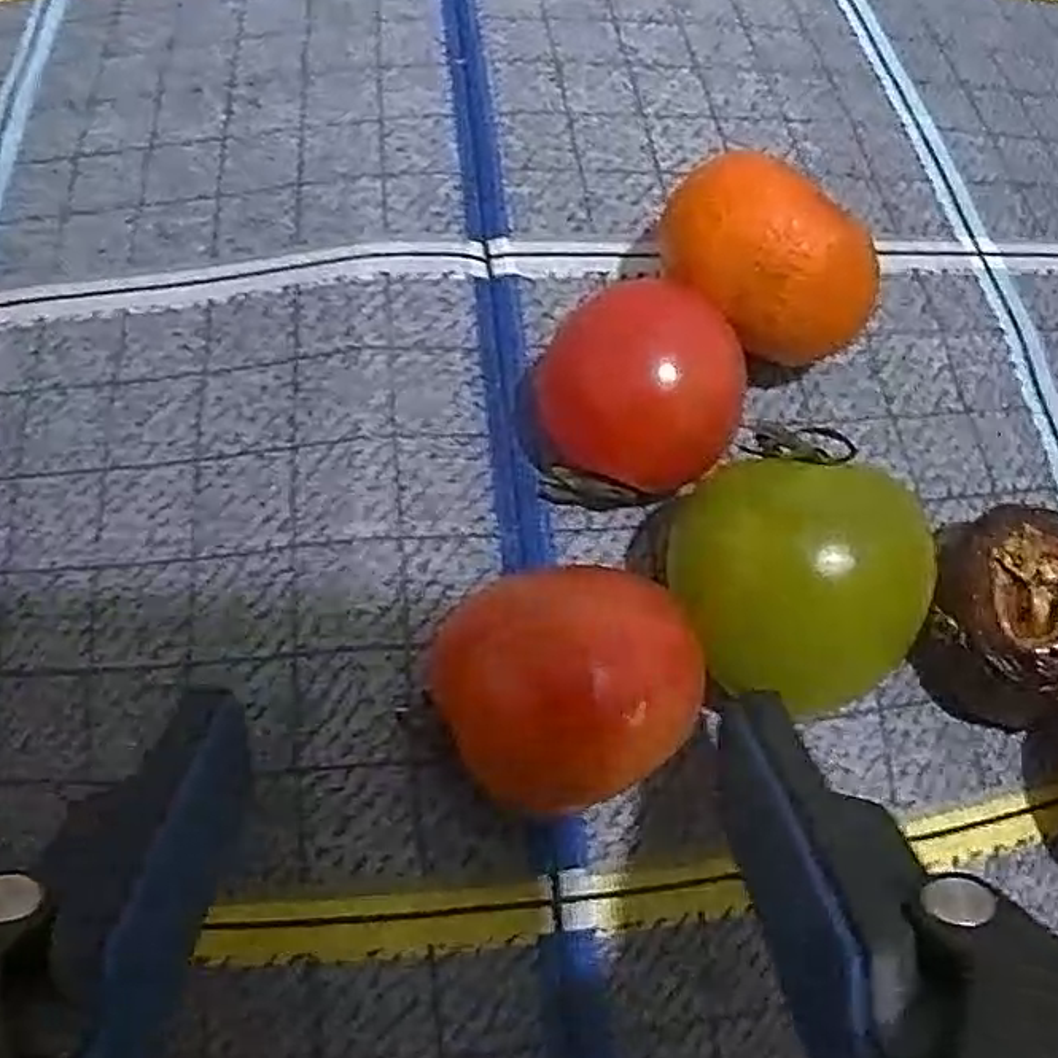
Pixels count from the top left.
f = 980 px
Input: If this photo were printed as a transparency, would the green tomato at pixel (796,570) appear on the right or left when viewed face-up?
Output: right
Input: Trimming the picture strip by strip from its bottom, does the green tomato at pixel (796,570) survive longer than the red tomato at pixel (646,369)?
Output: no
